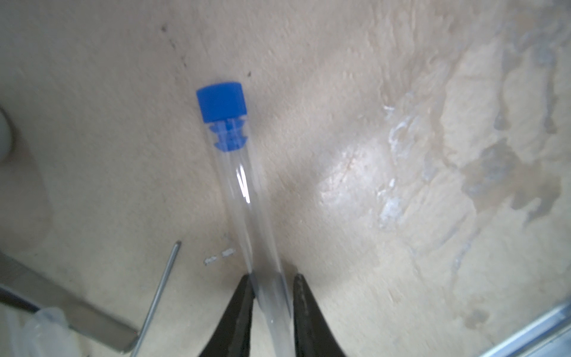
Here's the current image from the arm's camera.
Operator: Could you tell me how long the blue lid at <221, 98> is in the real world?
Robot: 0.6 inches.
